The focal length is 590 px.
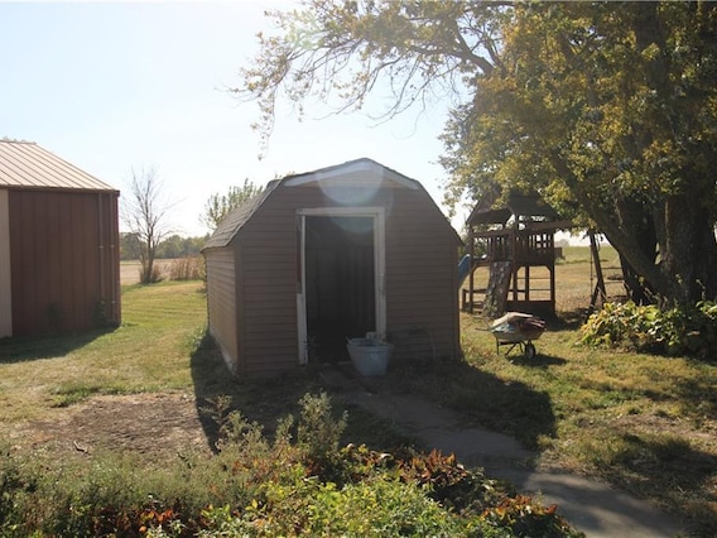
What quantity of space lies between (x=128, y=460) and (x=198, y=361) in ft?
22.9

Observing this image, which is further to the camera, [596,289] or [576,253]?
[576,253]

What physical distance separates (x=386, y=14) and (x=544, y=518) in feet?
26.9

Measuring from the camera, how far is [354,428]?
6.14 m

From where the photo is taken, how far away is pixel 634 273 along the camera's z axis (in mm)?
15088

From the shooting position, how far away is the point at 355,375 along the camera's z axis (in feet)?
28.8

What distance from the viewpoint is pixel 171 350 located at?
12.1m

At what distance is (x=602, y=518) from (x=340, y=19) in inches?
341

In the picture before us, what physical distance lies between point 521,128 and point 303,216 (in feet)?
11.9

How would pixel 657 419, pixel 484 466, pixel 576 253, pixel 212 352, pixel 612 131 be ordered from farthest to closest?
pixel 576 253
pixel 212 352
pixel 612 131
pixel 657 419
pixel 484 466

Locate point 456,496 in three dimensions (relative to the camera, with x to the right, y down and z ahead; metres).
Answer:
(0.66, 1.53, 3.92)

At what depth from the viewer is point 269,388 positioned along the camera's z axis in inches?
321

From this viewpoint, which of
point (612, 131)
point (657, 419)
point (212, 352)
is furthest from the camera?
point (212, 352)

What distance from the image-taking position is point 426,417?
261 inches

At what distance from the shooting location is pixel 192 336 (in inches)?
529

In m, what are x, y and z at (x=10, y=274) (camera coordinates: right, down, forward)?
(-8.59, 0.14, 14.60)

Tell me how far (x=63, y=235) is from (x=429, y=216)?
420 inches

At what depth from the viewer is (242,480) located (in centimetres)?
368

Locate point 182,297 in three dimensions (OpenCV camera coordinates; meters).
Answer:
(-7.78, 1.26, 26.01)

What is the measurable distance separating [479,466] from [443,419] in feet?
5.00

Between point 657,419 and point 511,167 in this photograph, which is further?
point 511,167

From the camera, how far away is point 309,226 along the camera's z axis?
12.8m

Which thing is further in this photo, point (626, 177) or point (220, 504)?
point (626, 177)
